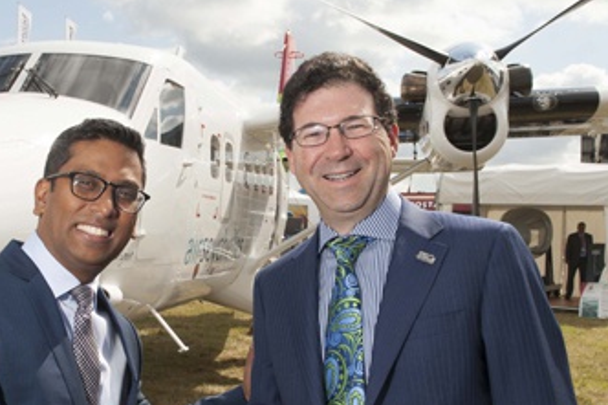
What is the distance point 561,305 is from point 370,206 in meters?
18.5

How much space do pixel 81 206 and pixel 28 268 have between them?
230mm

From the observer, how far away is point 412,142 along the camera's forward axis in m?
10.1

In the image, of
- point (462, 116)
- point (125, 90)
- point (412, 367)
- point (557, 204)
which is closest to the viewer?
point (412, 367)

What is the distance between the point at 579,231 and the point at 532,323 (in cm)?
1906

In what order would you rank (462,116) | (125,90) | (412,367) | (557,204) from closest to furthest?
(412,367) < (125,90) < (462,116) < (557,204)

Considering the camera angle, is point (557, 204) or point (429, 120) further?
point (557, 204)

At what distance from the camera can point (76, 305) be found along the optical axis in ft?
6.84

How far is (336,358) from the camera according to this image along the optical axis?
76.3 inches

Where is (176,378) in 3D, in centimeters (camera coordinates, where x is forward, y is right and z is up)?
(948, -162, -224)

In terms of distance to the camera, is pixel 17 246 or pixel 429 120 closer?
pixel 17 246

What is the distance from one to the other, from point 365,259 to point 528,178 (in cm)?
1712

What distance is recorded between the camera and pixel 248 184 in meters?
9.26

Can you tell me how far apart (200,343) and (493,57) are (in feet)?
21.7

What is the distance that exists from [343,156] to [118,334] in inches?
33.7

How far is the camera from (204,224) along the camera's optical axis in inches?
298

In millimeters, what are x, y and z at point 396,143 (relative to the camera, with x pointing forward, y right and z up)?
(2111, 246, 156)

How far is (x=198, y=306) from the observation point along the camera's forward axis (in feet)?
58.3

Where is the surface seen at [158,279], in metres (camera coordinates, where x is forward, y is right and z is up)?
(6.61, -1.29, -0.68)

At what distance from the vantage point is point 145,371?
9.70 meters

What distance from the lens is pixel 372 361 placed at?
5.92ft

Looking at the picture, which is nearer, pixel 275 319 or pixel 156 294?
pixel 275 319

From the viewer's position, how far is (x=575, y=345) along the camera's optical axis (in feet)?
43.8
